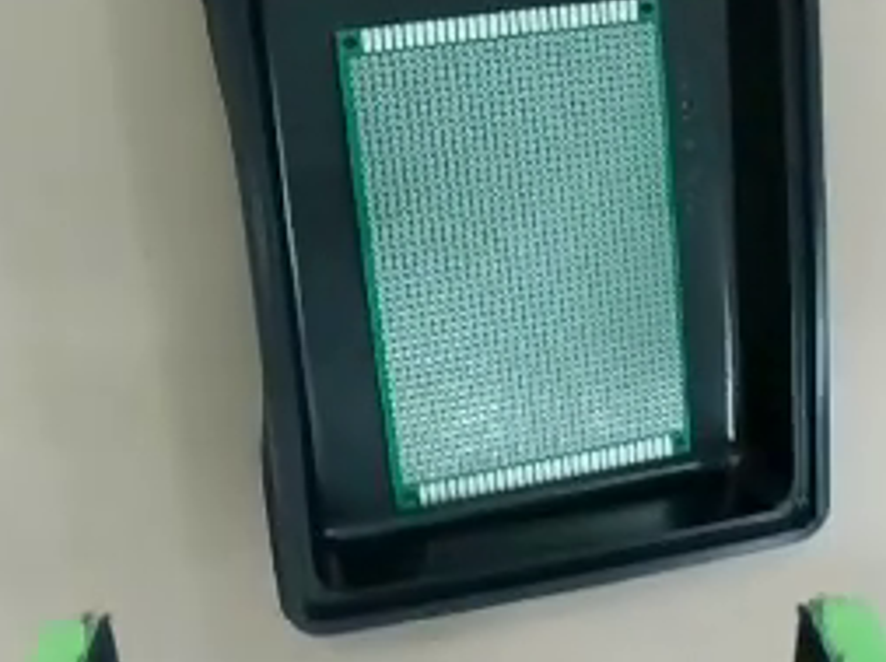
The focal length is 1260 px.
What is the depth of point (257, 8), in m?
0.275
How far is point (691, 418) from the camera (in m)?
0.327
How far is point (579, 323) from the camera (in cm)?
31.4
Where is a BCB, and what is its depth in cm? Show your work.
Location: (513, 246)
Endpoints: (496, 11), (552, 480)
Apparent size = sqrt((552 - 496)^2 + (480 - 11)^2) = 472 px
Actual size: about 12.0 cm
Distance = focal length * actual size / apparent size = 1260 * 12.0 / 472 = 32.0 cm
